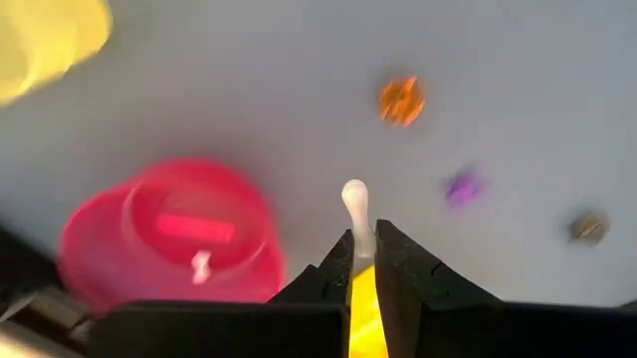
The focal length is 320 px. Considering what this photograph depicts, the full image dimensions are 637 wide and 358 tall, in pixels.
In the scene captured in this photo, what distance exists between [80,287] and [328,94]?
0.18 metres

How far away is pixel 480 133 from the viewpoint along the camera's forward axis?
19.8cm

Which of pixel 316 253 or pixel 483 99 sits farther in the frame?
pixel 316 253

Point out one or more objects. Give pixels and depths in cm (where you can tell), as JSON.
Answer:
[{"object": "small white bone", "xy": [354, 204]}, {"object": "pink bowl", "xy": [169, 239], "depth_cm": 22.0}]

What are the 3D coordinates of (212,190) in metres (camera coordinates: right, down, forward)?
(-0.068, 0.005, 0.203)

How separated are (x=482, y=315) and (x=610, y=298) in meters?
0.37

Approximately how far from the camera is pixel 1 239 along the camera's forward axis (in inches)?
8.07

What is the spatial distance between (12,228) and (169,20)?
0.18m

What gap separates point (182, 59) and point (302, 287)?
5.79 inches

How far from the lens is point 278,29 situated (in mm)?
160

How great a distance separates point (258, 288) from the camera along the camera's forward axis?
8.54 inches

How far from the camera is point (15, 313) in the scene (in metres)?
0.23

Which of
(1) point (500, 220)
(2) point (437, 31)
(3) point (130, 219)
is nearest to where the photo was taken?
(2) point (437, 31)

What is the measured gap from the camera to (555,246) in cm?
25.3

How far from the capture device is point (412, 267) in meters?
0.07

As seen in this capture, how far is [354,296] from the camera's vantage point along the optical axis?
23.0 centimetres

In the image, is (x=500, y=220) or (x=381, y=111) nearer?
(x=381, y=111)

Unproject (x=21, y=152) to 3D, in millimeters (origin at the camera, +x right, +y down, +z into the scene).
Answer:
(-174, -17, 185)
